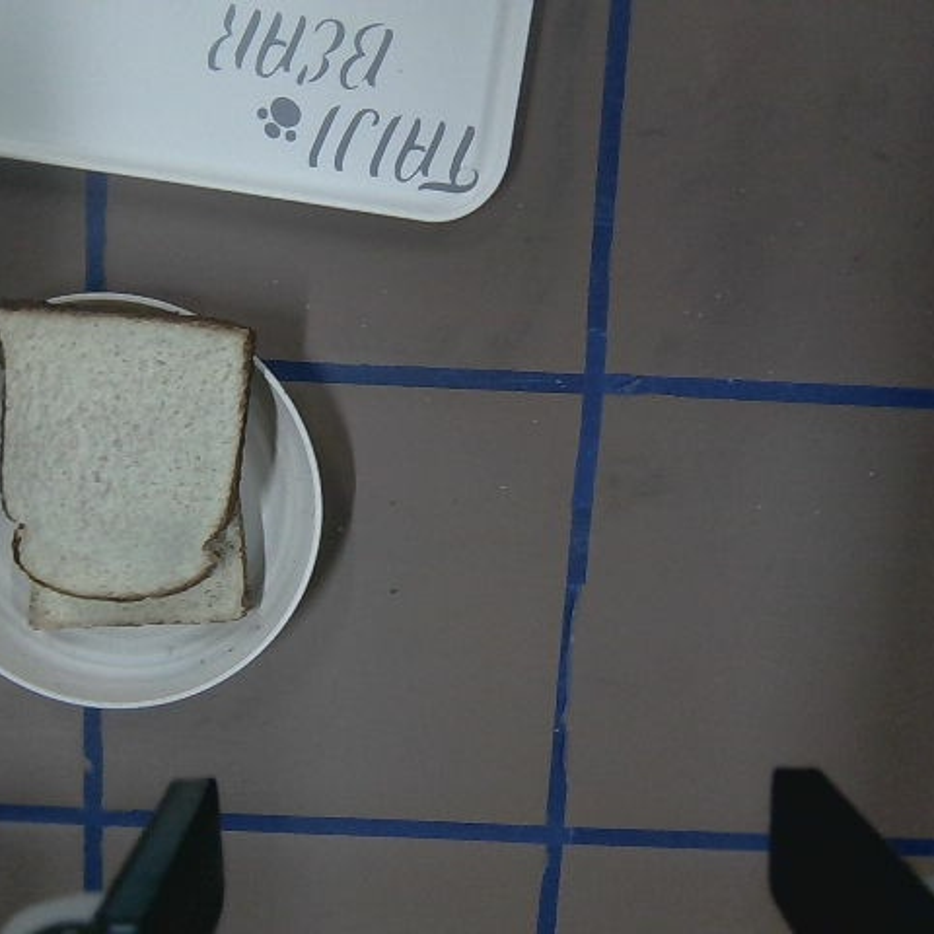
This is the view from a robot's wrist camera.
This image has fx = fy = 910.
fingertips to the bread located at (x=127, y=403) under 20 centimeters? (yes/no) no
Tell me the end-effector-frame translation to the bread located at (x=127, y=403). left 14.3 centimeters, up 5.9 centimeters, forward 24.9 centimeters
